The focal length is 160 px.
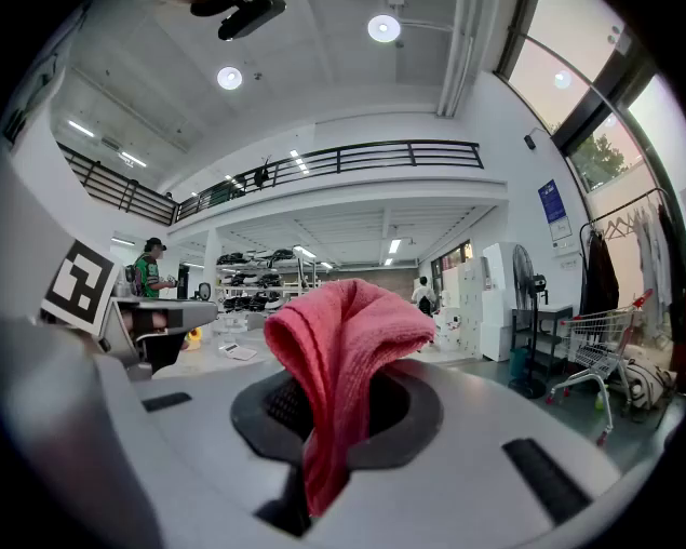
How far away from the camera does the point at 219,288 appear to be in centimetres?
268.0

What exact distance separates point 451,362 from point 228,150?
7.273 metres

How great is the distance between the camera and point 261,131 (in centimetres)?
302.2

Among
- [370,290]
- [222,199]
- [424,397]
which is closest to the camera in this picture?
[424,397]

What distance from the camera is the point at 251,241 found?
4218mm

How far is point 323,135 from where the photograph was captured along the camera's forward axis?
2963mm

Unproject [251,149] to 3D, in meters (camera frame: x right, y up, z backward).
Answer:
(-2.447, 3.292, -3.288)

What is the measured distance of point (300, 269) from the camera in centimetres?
239.4

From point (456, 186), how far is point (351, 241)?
119.71 inches

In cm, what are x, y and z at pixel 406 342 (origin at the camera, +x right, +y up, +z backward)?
(3.3, -3.5, -7.7)

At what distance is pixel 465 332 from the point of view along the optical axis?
2.916 m

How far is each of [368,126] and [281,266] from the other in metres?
3.522

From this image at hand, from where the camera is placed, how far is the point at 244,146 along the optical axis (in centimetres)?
323.0

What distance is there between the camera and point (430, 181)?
6.957 ft

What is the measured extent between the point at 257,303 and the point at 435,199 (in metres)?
3.369

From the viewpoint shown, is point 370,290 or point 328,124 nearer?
point 370,290

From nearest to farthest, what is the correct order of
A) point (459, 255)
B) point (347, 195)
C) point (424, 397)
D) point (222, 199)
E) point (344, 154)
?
point (424, 397) < point (347, 195) < point (344, 154) < point (222, 199) < point (459, 255)

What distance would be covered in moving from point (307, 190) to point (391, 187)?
1.330 metres

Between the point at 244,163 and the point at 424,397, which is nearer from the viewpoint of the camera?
the point at 424,397

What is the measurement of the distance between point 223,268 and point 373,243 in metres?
3.940

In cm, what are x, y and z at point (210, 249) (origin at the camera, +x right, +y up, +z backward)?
(-268.0, 49.2, -271.2)

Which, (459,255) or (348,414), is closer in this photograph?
(348,414)

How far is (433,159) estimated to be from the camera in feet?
7.746
